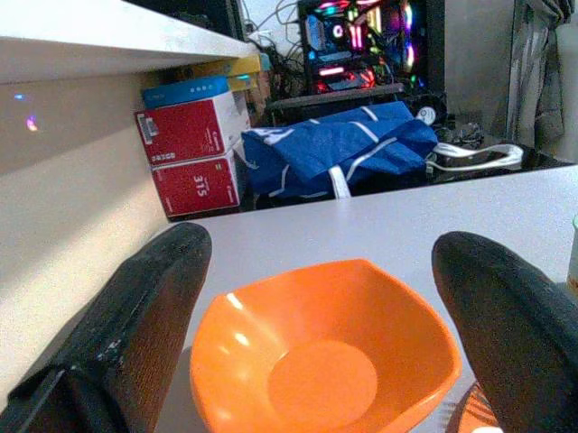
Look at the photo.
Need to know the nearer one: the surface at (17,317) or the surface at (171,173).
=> The surface at (17,317).
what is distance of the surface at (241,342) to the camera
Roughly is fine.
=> 0.32 metres.
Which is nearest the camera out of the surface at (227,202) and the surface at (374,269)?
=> The surface at (374,269).
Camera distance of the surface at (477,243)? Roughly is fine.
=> 0.09 metres.
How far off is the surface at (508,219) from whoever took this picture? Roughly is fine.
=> 0.49 metres.
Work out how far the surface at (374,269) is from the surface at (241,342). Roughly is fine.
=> 0.13 metres.
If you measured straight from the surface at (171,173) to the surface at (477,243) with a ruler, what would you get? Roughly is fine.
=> 0.68 metres.
